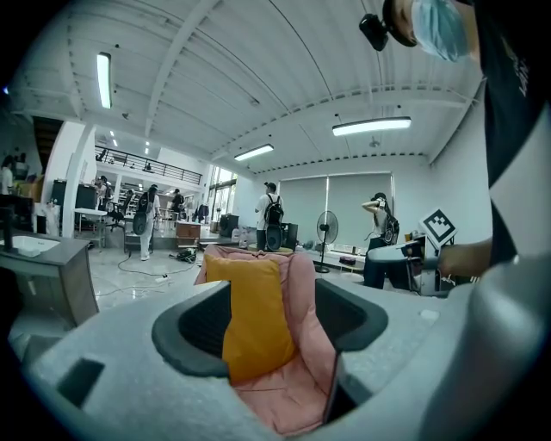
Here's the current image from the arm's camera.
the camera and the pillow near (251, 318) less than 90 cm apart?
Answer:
Yes
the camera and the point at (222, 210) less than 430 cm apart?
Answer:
No
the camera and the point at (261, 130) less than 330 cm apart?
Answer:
Yes
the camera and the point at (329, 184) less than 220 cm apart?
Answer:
No
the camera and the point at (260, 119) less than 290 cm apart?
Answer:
Yes
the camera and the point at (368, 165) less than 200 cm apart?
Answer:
No
